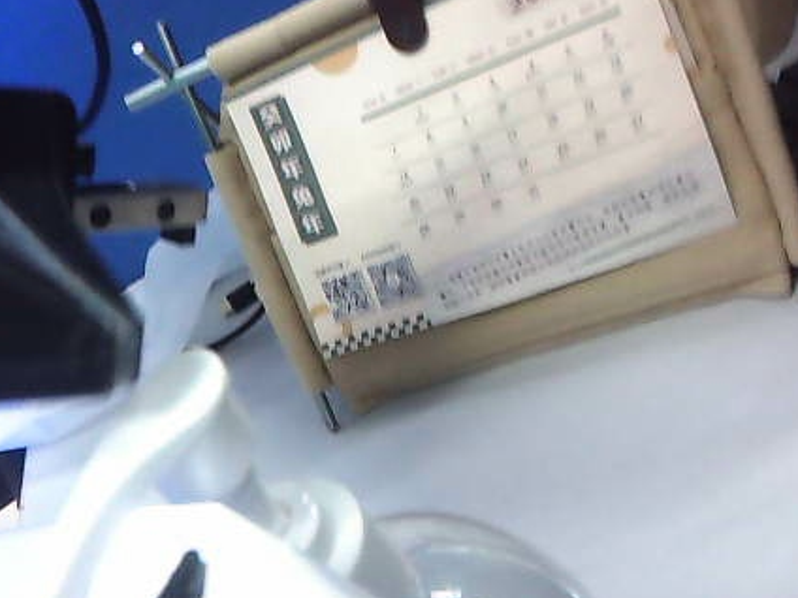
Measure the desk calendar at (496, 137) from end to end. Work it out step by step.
Real size: about 16.0 cm
Edges: (272, 223), (684, 67)
Size in the image = sqrt((684 - 272)^2 + (223 - 67)^2) = 441 px
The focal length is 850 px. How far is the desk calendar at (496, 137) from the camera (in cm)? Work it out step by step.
Depth = focal length * real size / size in the image = 850 * 16.0 / 441 = 30.8 cm
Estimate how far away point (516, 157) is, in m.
0.309
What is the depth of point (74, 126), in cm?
19.9
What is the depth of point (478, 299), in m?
0.325
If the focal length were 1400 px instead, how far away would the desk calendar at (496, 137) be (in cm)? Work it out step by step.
Depth = focal length * real size / size in the image = 1400 * 16.0 / 441 = 50.8 cm
